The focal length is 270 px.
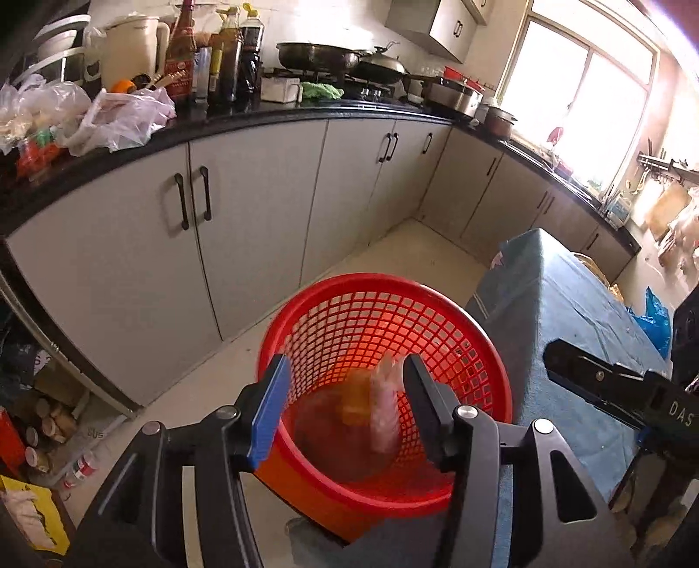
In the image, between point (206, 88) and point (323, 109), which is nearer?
point (206, 88)

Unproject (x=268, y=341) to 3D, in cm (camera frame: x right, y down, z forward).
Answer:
(-5.5, 3.5, 18.1)

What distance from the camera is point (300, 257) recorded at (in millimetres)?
963

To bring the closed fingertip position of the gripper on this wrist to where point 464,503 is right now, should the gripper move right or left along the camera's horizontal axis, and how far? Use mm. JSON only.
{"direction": "right", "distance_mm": 26}

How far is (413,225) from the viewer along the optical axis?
69.52 inches

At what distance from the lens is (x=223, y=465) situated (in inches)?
2.11

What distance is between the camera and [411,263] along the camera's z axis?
148.1 cm

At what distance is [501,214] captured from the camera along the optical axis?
1.432 metres

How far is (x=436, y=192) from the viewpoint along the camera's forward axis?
1.642 meters

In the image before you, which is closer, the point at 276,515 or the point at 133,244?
the point at 133,244

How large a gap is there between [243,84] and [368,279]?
0.632m

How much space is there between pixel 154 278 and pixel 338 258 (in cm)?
86.6

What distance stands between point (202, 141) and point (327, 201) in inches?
20.74

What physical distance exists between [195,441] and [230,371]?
2.929 feet

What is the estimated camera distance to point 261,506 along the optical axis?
57.8 cm

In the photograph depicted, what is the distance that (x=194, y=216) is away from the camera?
0.488 m

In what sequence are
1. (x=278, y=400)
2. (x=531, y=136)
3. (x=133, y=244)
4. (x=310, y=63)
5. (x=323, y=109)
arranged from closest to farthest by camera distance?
1. (x=278, y=400)
2. (x=133, y=244)
3. (x=323, y=109)
4. (x=310, y=63)
5. (x=531, y=136)

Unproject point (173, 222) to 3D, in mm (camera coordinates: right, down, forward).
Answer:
(-351, -138, 448)

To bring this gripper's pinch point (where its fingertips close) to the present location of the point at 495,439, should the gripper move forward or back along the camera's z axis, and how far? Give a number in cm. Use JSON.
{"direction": "back", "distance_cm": 7.2}

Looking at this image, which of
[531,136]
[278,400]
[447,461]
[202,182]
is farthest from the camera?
[531,136]

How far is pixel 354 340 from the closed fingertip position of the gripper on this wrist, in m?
0.166

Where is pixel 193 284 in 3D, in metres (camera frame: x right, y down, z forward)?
(-0.387, -0.016, 0.599)

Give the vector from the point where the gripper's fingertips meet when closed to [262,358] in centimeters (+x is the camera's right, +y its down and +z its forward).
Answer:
(-5.7, 1.0, 4.0)

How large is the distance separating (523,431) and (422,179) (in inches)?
64.68

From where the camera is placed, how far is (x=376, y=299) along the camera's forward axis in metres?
0.263

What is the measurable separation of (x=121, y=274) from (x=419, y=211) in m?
1.784
